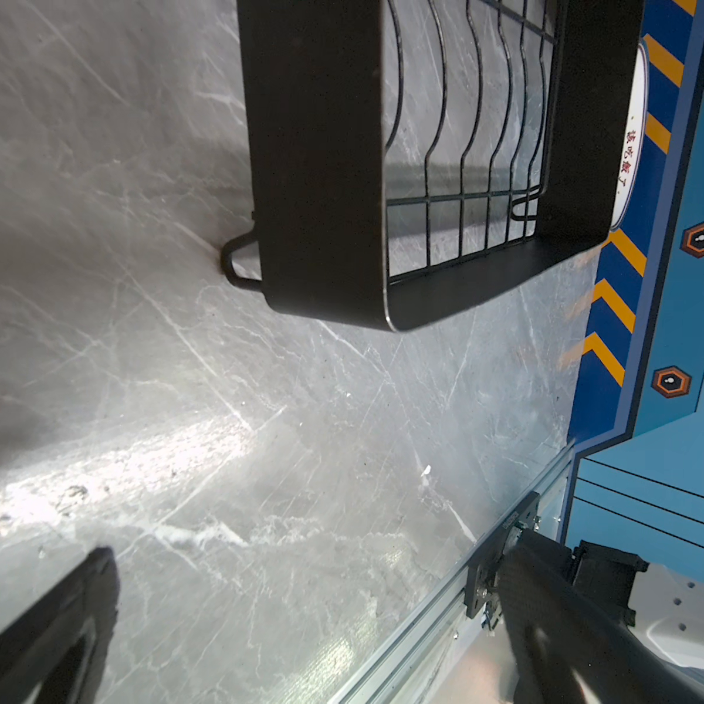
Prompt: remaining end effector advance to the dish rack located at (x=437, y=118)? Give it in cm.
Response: Counting only the direction the gripper points, the dish rack located at (x=437, y=118) is ahead of the jaw tips by 19.8 centimetres.

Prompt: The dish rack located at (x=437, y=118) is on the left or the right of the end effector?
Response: Relative to the end effector, the dish rack located at (x=437, y=118) falls on the right.

